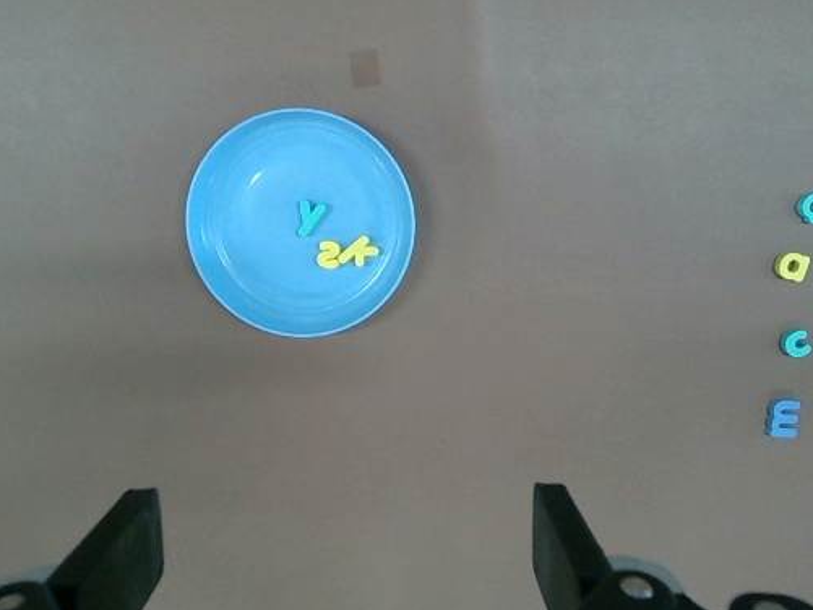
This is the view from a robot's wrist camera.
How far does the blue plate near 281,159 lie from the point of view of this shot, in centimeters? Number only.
55.1
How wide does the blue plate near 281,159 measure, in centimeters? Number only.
19.7
